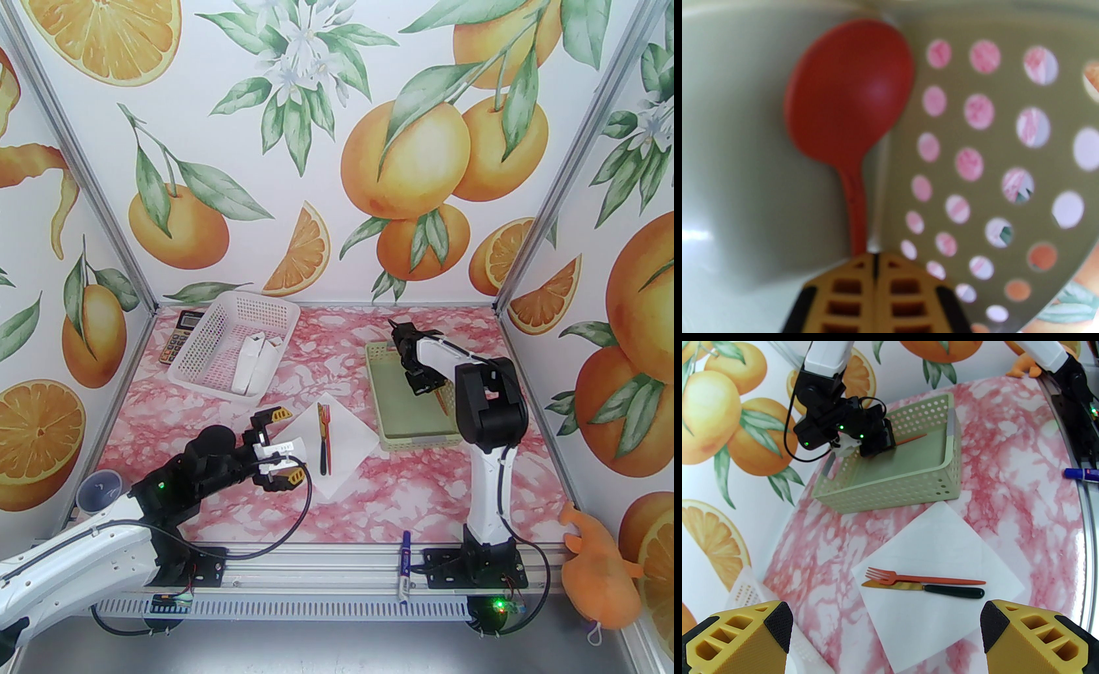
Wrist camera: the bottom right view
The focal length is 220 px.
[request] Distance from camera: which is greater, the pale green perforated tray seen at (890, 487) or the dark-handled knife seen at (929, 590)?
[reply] The pale green perforated tray
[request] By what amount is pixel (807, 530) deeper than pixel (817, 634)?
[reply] 19.1 cm
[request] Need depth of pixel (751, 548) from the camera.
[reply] 54.8 cm
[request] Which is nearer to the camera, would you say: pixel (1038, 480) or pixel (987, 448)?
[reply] Pixel (1038, 480)
